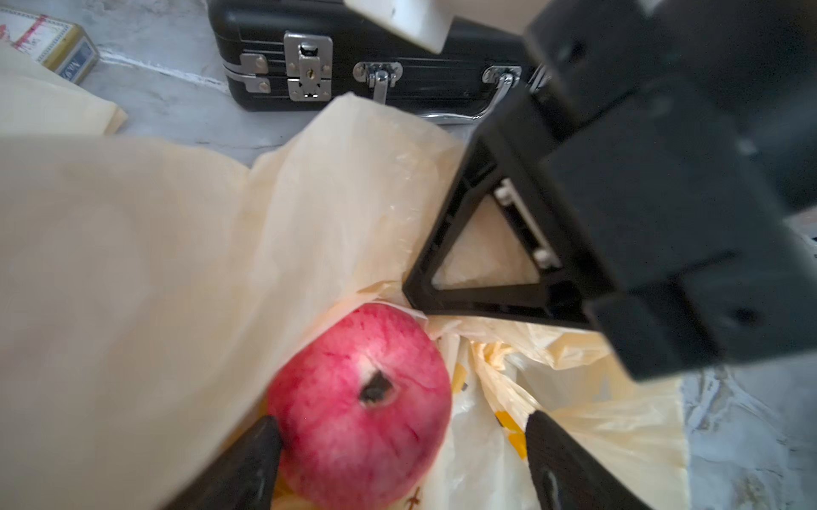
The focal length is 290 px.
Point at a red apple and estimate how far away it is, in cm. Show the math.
Position in the image: (360, 406)
Edges: (309, 343), (414, 486)
Size in the image = √((414 - 309)² + (486 - 343)²) = 177 px
Actual size ≈ 5.8 cm
Depth = focal length · actual size / size in the image = 290 · 5.8 / 177 = 9.5 cm
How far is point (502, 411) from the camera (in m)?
0.153
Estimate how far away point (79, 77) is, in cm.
18.2
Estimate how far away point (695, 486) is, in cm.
17.8
